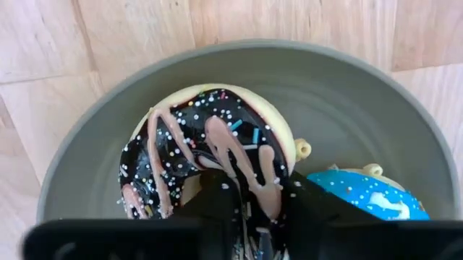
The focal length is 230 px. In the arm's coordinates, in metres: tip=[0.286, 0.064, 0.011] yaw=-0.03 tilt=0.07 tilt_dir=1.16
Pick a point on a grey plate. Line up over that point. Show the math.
Grey plate: at (346, 107)
Spot straight below the gripper: (255, 170)
Offset right in the picture ≈ 0.045 m
Offset up in the picture ≈ 0.027 m
Picture right, in the arm's axes = (cos(yaw), sin(yaw)) = (cos(-0.03), sin(-0.03)) = (1.000, -0.030)
Picture up, in the arm's axes = (-sin(yaw), cos(yaw)) = (0.030, 1.000)
Move = offset right * picture right + offset up * picture up = 0.045 * (1.000, -0.030) + 0.027 * (0.030, 1.000) = (0.046, 0.026) m
New position = tip + move = (0.286, 0.064) + (0.046, 0.026) = (0.332, 0.090) m
Length of the move = sqrt(0.046^2 + 0.026^2) = 0.053 m
Already lined up (within 0.02 m)? 0.053 >= 0.02, so no
